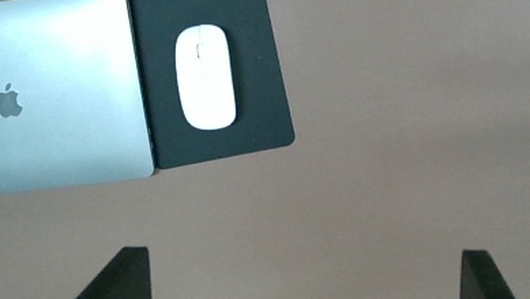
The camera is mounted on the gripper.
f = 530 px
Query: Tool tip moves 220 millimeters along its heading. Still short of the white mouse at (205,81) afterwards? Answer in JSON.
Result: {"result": true}
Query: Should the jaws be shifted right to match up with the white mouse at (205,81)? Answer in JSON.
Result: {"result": false}
